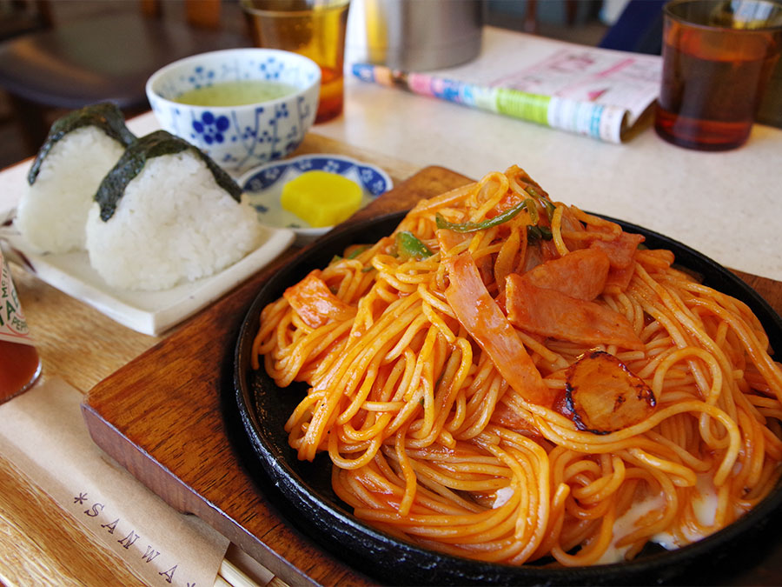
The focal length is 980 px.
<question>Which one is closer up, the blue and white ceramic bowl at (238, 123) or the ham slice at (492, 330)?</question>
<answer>The ham slice.</answer>
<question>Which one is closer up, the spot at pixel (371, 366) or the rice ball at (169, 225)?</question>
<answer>The spot at pixel (371, 366).</answer>
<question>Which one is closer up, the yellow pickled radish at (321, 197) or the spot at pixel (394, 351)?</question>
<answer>The spot at pixel (394, 351).</answer>
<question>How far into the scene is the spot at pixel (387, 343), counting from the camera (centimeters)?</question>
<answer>Roughly 40.4 centimeters.</answer>
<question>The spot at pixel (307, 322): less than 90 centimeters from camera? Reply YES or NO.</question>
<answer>YES.</answer>
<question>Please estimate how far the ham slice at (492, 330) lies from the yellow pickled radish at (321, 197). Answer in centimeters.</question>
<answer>Roughly 19.6 centimeters.</answer>
